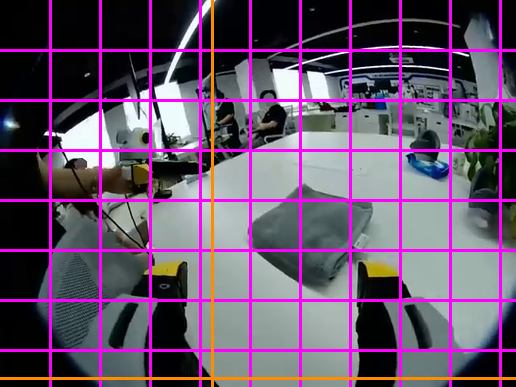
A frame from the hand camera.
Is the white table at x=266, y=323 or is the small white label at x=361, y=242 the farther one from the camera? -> the small white label
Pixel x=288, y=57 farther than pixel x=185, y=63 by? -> about 1.12m
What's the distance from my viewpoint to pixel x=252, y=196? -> about 0.49m
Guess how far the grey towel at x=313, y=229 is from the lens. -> about 0.27m
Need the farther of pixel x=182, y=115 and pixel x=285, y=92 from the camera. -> pixel x=285, y=92
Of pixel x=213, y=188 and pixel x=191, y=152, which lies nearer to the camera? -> pixel x=213, y=188
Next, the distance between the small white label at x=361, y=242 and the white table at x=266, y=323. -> about 0.18m
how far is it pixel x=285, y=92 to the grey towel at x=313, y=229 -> about 5.76m
